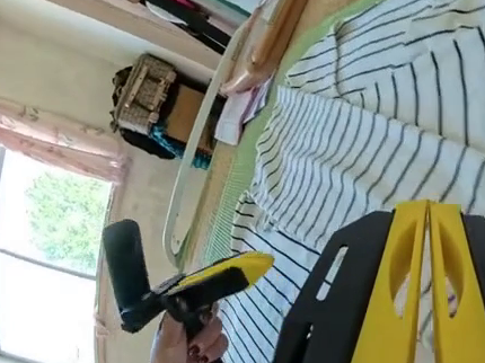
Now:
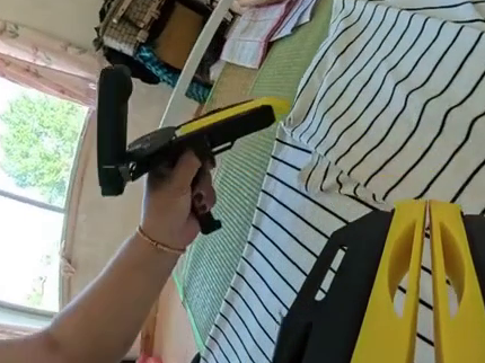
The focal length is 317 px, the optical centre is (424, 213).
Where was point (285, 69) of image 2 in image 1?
[252, 149]
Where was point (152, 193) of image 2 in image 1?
moved
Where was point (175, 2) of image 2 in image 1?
[179, 85]
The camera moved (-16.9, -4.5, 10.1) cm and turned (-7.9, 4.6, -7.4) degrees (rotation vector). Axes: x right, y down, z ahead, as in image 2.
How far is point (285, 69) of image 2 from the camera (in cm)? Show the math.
In image 1: (252, 149)
Lens distortion: too large to triangulate
Depth: about 45.5 cm
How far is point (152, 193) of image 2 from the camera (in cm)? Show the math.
In image 1: it moved, so can't triangulate
Depth: about 24.4 cm
